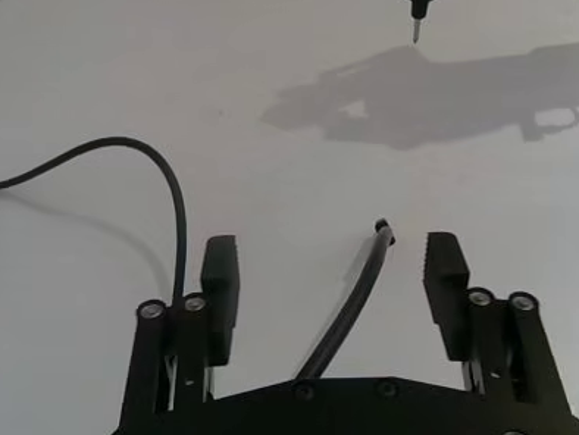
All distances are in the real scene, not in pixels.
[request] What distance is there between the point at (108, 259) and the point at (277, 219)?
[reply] 9.5 cm
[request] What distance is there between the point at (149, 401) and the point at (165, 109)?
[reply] 29.9 cm
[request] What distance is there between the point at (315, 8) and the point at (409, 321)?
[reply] 28.0 cm
